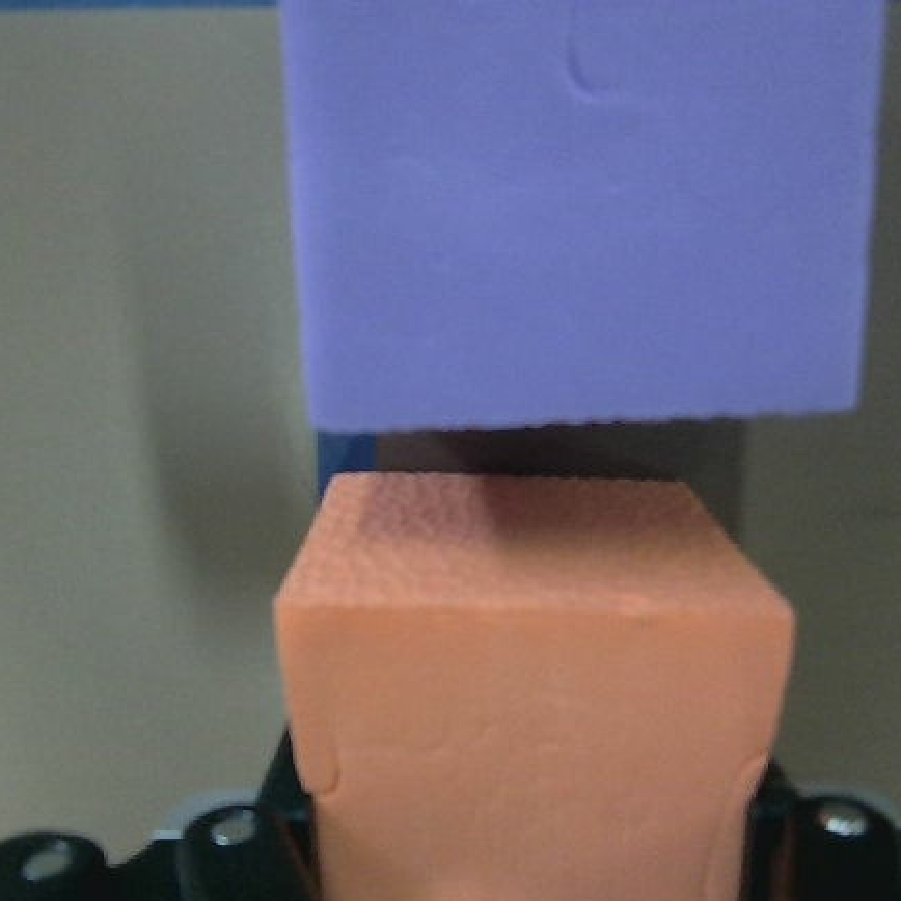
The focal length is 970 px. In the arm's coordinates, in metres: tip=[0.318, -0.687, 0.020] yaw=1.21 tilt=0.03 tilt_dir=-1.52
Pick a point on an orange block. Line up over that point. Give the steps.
Orange block: at (534, 665)
Where the gripper would land: (512, 730)
Gap right in the picture ≈ 0.002 m
Gap up in the picture ≈ 0.029 m
Picture right, in the arm's axes = (cos(yaw), sin(yaw)) = (cos(1.21), sin(1.21)) = (0.353, 0.936)
Picture up, in the arm's axes = (-sin(yaw), cos(yaw)) = (-0.936, 0.353)
Move = gap right × picture right + gap up × picture up = 0.002 × (0.353, 0.936) + 0.029 × (-0.936, 0.353) = (-0.026, 0.012) m
Target = tip + move = (0.318, -0.687) + (-0.026, 0.012) = (0.292, -0.675) m
Distance to move = √((-0.026)² + 0.012²) = 0.029 m
Lined up already (within 0.02 m)? 0.029 ≥ 0.02, so no
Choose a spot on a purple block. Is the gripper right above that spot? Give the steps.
Purple block: at (576, 208)
Where the gripper would land: (512, 730)
Gap right in the picture ≈ 0.006 m
Gap up in the picture ≈ 0.079 m
Picture right, in the arm's axes = (cos(yaw), sin(yaw)) = (cos(1.21), sin(1.21)) = (0.353, 0.936)
Picture up, in the arm's axes = (-sin(yaw), cos(yaw)) = (-0.936, 0.353)
Move = gap right × picture right + gap up × picture up = 0.006 × (0.353, 0.936) + 0.079 × (-0.936, 0.353) = (-0.072, 0.034) m
Target = tip + move = (0.318, -0.687) + (-0.072, 0.034) = (0.246, -0.653) m
Distance to move = √((-0.072)² + 0.034²) = 0.080 m
Lined up (within 0.02 m)? 0.080 ≥ 0.02, so no
